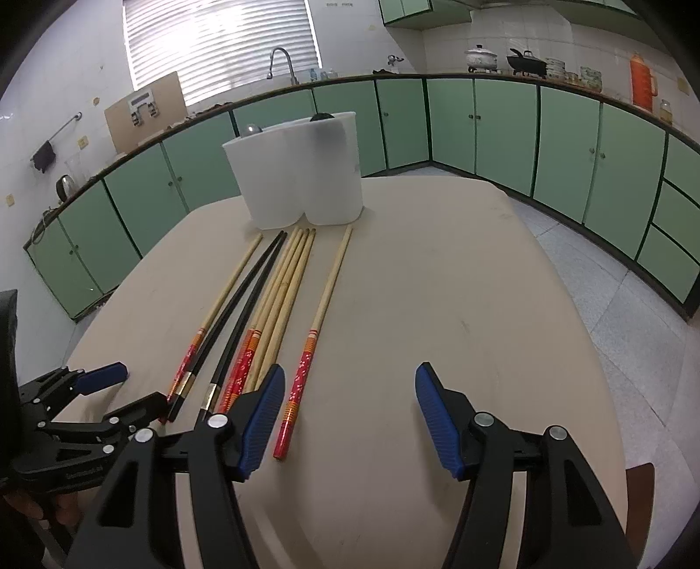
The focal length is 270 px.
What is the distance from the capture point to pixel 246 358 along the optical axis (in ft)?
0.571

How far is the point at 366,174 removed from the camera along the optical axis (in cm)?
173.7

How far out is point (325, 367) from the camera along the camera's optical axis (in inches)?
6.45

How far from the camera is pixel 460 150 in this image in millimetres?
1576

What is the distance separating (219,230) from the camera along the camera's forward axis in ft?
1.173

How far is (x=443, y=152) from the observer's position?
5.700 feet

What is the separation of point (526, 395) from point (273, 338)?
168 millimetres

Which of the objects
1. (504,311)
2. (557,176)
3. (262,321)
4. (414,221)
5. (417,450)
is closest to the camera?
(417,450)

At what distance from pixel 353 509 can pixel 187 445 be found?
0.274ft

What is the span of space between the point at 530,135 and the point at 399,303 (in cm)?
153.6

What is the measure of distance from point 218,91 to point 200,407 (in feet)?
7.129

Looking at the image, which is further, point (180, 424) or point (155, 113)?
point (155, 113)

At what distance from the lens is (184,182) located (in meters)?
1.239

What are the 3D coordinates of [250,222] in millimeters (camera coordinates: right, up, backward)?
(-141, 107, -354)

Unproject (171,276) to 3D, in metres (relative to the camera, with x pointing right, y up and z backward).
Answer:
(-0.227, 0.027, -0.289)

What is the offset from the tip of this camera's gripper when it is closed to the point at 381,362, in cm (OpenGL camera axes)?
(1.8, -0.2, -3.1)

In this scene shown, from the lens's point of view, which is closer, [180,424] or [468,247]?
[180,424]

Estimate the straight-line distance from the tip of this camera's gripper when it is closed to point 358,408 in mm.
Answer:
27

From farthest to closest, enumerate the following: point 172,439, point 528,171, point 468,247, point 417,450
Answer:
point 528,171
point 468,247
point 417,450
point 172,439

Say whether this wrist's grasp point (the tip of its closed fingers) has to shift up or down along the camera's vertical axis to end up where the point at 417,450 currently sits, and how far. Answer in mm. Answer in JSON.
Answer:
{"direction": "down", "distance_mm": 40}

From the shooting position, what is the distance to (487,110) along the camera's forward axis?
117.6 cm

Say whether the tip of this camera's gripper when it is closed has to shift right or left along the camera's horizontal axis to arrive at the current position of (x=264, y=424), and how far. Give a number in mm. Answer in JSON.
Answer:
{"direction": "left", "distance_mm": 31}

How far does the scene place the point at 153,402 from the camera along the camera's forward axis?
0.441 ft

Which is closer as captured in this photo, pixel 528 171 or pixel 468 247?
pixel 468 247

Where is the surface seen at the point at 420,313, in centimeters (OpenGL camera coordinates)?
(4.9, -1.0, -18.3)

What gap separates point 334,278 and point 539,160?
1.528m

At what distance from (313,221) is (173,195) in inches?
57.42
